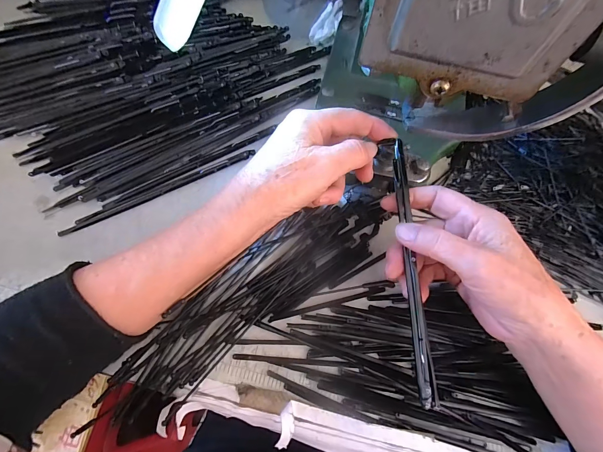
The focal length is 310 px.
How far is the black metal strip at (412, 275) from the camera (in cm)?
22.4
